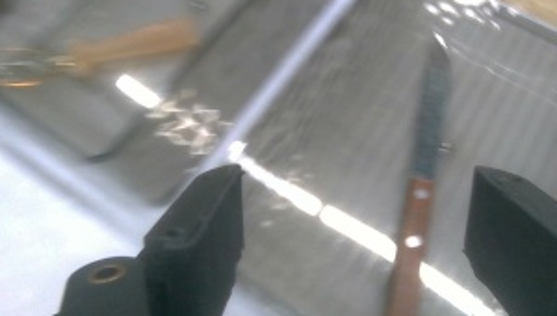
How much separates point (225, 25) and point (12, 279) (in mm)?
198

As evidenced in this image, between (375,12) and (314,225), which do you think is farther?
(375,12)

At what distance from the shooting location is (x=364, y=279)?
8.45 inches

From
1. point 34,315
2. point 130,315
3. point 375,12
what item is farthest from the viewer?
point 375,12

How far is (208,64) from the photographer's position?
0.274 meters

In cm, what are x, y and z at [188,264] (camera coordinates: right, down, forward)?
(-1.5, 1.8, 6.9)

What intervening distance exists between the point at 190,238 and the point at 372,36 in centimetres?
23.7

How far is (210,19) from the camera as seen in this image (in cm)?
28.8

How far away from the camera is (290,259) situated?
22.2 cm

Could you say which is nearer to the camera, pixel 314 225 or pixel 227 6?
pixel 314 225

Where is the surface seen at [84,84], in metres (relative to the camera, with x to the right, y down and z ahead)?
(-0.124, -0.047, 0.274)

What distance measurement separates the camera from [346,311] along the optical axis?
209 mm

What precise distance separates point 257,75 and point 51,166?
0.447ft

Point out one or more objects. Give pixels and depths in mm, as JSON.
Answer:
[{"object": "wooden-handled knife", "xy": [418, 229], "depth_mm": 216}]

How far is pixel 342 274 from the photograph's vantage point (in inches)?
8.53

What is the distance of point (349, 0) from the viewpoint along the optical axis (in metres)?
0.284

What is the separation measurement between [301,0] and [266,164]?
12.6cm

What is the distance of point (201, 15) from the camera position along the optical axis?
11.42 inches
